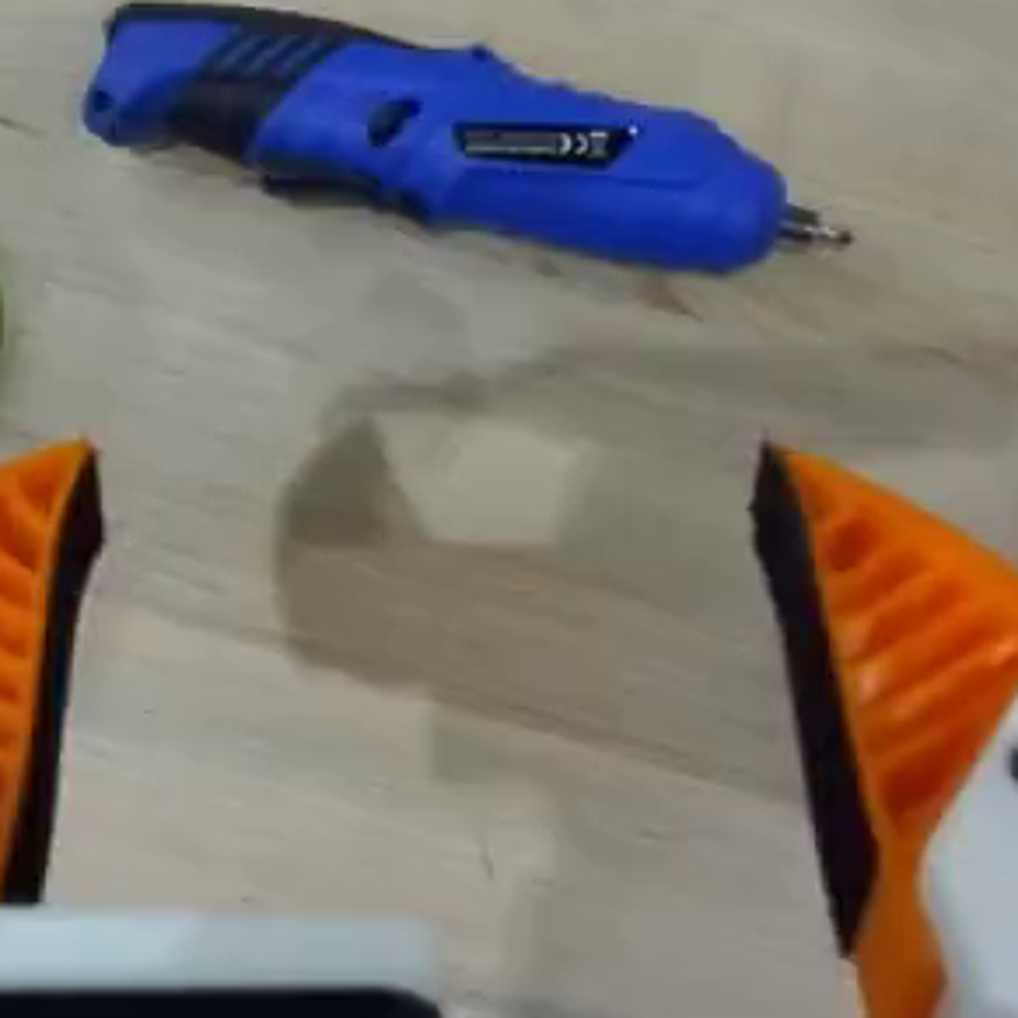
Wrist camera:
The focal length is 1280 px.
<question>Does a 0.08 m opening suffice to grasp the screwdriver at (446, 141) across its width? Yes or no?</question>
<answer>Yes</answer>
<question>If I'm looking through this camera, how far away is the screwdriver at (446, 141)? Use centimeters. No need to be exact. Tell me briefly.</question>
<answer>Looking through the camera, the screwdriver at (446, 141) is about 36 cm away.</answer>
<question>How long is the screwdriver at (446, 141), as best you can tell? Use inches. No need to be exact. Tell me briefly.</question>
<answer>Along its longest axis, the screwdriver at (446, 141) measures 8 in.</answer>
